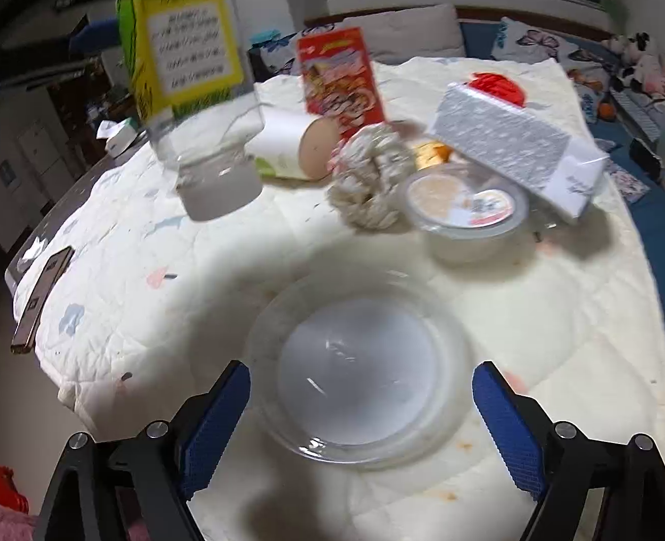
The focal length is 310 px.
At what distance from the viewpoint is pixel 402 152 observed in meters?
0.167

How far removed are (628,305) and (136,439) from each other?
22.4 centimetres

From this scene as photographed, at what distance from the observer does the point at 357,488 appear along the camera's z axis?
101mm

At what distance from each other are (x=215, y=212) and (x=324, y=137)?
138 millimetres

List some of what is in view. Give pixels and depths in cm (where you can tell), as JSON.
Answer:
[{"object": "clear round plastic container", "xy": [359, 369]}, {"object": "lidded plastic tub", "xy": [465, 212], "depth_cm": 14.3}, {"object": "tipped paper cup", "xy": [293, 146], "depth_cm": 22.0}, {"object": "knotted rope ball", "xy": [371, 186]}, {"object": "silver-white box", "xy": [511, 151], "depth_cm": 14.0}, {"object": "red printed can", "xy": [341, 80], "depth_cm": 22.4}]

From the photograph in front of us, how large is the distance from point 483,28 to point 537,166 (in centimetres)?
157.5

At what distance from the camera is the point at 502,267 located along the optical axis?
155 mm

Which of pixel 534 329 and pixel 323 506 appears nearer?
pixel 323 506

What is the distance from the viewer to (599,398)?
93 millimetres

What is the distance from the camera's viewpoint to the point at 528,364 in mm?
117

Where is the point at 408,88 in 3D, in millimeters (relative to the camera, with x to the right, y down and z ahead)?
(106, -269, 394)

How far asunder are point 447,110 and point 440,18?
147.0cm

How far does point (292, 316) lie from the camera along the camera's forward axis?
166 millimetres

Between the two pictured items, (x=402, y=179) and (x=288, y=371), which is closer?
(x=288, y=371)

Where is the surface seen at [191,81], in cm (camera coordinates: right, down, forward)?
(-5.2, -6.8, 9.0)

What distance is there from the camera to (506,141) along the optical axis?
141mm

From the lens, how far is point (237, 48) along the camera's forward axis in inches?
3.64

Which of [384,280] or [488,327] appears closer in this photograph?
[488,327]
